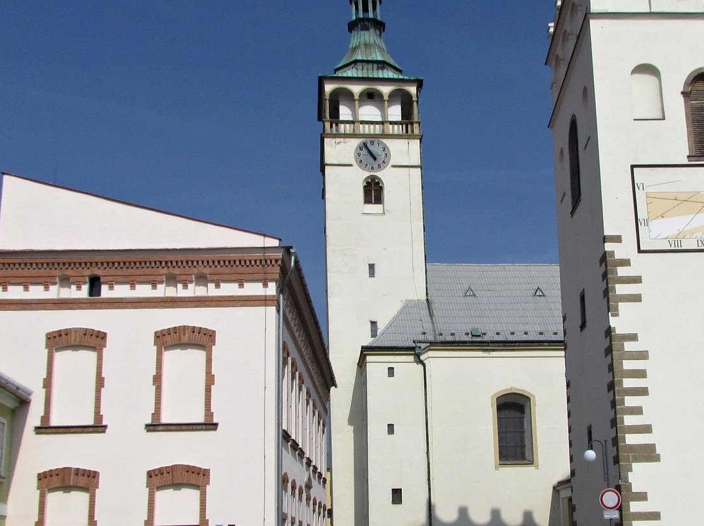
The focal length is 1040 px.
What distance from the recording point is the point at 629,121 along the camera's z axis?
95.4 ft

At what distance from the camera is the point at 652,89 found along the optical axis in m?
29.6

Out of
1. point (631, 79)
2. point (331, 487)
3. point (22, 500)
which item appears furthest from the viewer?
point (331, 487)

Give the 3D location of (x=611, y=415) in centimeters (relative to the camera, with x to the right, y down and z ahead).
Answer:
(681, 398, 2671)

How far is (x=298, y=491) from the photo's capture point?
3075cm

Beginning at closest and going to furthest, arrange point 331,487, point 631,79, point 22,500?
point 22,500 < point 631,79 < point 331,487

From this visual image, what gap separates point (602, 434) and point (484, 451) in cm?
2412

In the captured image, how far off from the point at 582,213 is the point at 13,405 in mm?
16770

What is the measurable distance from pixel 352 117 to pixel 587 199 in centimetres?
3236

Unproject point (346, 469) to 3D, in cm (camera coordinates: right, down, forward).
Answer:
(-27, 1084, 5434)

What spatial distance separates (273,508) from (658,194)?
13334 millimetres

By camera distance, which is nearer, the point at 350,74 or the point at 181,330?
the point at 181,330

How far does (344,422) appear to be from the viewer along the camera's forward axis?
5502cm

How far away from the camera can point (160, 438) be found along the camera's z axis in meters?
24.1

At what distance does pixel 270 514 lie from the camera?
78.4ft

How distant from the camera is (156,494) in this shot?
23813mm

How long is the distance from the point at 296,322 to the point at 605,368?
9.13 m

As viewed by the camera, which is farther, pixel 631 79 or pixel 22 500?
pixel 631 79

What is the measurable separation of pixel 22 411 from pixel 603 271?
15071 millimetres

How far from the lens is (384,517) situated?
50.7m

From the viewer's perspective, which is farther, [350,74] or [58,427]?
[350,74]

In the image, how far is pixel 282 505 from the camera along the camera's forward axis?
25.3 m

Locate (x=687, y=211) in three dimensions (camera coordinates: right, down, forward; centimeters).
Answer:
(915, -141, 2796)
